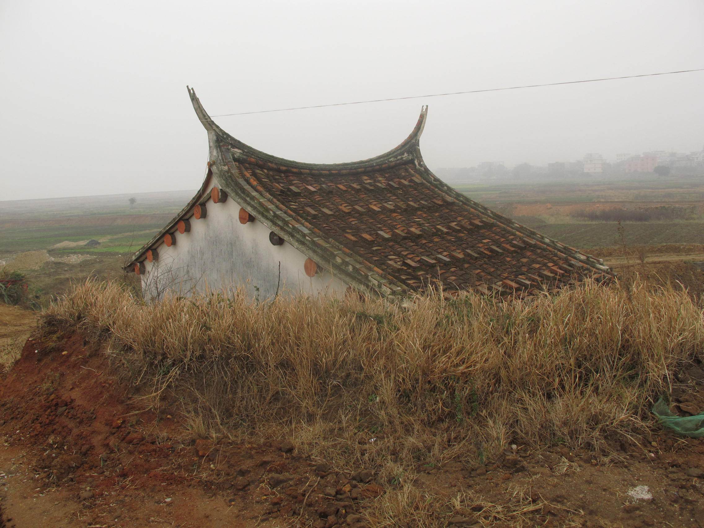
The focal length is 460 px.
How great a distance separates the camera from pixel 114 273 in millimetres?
18234

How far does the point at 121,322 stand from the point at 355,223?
3.43 metres

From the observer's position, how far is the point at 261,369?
3.91m

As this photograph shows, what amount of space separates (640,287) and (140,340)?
191 inches

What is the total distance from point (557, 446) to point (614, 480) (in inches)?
16.2

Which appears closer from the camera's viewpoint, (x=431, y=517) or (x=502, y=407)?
(x=431, y=517)

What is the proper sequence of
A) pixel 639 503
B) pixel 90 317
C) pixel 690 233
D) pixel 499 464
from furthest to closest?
1. pixel 690 233
2. pixel 90 317
3. pixel 499 464
4. pixel 639 503

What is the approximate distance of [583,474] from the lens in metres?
2.64

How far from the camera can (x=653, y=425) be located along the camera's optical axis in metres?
3.04

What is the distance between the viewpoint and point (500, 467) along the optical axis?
2.81 metres

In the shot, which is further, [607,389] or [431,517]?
[607,389]

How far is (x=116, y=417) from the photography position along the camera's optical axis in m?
3.66

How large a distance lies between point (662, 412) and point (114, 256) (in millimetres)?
28066

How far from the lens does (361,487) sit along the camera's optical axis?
272cm

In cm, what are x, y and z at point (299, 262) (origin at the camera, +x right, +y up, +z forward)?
(-69, 1, 609)

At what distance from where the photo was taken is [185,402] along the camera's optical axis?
372 centimetres

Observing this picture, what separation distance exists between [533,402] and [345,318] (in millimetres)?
1725

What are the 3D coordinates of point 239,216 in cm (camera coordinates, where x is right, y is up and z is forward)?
(-163, 69, 665)

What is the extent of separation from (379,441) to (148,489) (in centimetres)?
149

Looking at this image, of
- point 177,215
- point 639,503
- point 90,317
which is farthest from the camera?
point 177,215

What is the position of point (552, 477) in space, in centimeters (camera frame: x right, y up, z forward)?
(115, -122, 264)

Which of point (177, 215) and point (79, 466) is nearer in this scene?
point (79, 466)

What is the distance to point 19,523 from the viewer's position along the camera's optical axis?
8.81 feet
